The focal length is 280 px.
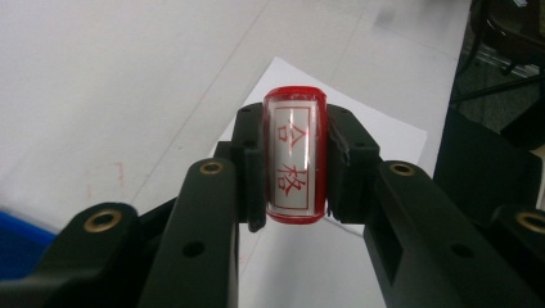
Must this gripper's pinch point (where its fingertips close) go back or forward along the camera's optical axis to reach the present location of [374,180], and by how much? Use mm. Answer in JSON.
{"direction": "back", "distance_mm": 25}

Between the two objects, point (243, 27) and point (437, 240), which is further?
point (243, 27)

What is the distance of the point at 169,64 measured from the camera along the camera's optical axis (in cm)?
24.2

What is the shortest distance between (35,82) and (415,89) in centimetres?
32.8

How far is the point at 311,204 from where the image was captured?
97 mm

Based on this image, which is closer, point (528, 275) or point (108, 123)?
point (528, 275)

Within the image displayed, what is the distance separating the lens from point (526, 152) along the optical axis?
38.7 cm

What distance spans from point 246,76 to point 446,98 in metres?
0.19

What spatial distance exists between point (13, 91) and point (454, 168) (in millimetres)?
458

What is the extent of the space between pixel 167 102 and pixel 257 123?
158 mm

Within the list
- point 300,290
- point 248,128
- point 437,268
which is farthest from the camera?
point 300,290

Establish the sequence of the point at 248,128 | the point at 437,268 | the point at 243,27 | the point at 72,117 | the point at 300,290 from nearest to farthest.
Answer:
1. the point at 437,268
2. the point at 248,128
3. the point at 300,290
4. the point at 72,117
5. the point at 243,27

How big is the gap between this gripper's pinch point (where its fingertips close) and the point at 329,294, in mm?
132

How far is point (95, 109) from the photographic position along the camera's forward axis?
22.0 centimetres

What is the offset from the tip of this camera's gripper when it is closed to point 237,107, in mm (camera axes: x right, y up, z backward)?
(-34, 35, -126)

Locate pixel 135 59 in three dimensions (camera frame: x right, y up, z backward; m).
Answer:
(-0.119, 0.082, -0.241)

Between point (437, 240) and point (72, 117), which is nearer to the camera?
point (437, 240)

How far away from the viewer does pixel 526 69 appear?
1.11 meters

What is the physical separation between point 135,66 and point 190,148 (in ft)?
0.30

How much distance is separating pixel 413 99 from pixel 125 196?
25.5 centimetres

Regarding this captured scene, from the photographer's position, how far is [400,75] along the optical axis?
0.873ft

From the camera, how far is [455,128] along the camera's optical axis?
0.38m

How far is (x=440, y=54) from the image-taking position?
283mm

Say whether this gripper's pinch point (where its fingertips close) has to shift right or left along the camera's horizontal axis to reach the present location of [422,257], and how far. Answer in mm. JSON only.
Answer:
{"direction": "right", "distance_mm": 25}

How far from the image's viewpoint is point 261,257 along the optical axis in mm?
192

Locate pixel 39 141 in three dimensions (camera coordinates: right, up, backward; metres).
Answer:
(-0.174, 0.009, -0.206)

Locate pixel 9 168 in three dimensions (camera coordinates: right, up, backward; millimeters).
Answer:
(-187, -10, -197)
